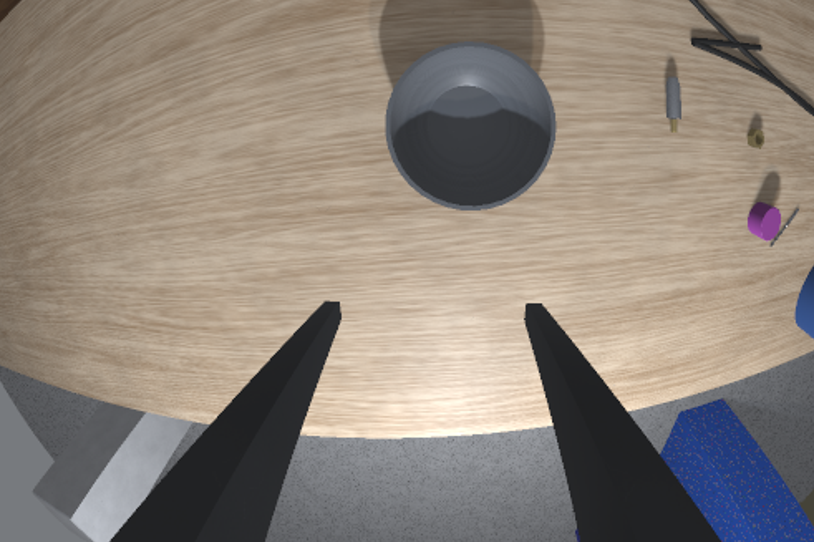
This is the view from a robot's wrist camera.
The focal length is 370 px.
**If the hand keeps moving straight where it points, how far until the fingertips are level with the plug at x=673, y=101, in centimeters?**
Only counting the approach direction, the plug at x=673, y=101 is forward of the fingertip plane by 13.0 cm.

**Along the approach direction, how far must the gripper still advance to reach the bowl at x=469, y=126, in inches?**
The forward distance from the fingertips along the tool axis to the bowl at x=469, y=126 is 5.3 in.

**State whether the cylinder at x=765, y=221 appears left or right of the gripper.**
To line up with the cylinder at x=765, y=221, the gripper must shift right.

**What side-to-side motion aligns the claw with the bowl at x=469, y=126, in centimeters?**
The lateral offset of the bowl at x=469, y=126 from the gripper fingertips is 2.1 cm right.

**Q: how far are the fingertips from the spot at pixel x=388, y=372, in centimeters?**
From the fingertips, the distance to the spot at pixel x=388, y=372 comes to 20.5 cm.

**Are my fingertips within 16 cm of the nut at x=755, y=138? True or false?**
false

